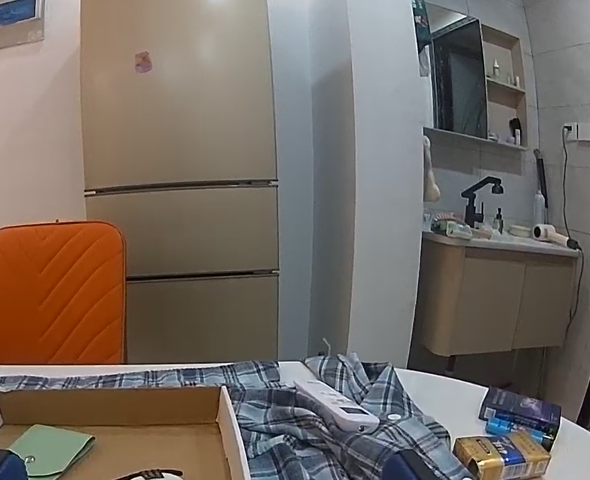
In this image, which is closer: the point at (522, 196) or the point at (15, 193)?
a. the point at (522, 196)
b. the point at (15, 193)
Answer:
b. the point at (15, 193)
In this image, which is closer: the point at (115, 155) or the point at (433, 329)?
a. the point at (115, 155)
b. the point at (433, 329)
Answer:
a. the point at (115, 155)
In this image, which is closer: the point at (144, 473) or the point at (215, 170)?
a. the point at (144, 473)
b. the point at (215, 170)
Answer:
a. the point at (144, 473)
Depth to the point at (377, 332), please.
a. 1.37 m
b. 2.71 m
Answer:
a. 1.37 m
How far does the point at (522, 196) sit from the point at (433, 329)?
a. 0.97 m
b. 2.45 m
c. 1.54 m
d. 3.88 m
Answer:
a. 0.97 m
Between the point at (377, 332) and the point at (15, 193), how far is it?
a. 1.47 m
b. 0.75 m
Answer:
a. 1.47 m
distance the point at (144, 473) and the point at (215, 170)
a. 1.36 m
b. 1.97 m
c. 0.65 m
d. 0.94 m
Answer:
d. 0.94 m
